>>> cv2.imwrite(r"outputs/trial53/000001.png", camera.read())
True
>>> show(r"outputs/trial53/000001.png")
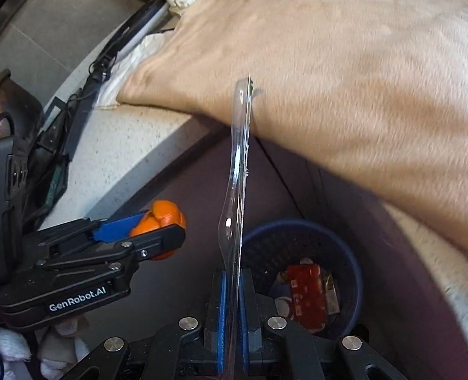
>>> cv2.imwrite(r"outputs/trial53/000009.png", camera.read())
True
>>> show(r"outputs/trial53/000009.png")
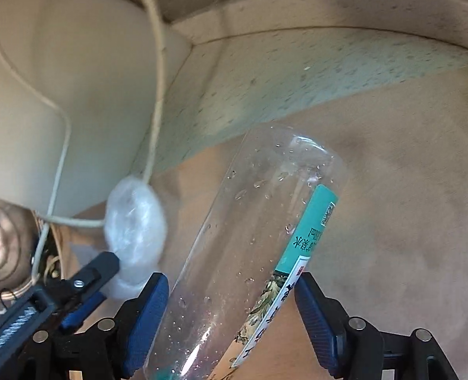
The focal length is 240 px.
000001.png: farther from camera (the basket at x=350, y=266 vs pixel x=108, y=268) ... the basket at x=350, y=266
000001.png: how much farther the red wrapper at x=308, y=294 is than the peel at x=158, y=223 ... 315 mm
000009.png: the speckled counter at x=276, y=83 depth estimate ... 187 mm
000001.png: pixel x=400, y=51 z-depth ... 119 mm
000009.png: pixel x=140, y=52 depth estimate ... 244 mm
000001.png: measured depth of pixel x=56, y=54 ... 464 mm
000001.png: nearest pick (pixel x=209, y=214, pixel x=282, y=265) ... pixel x=209, y=214
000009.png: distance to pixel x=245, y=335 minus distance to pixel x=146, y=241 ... -66 mm
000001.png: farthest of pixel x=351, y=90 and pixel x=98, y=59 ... pixel x=98, y=59
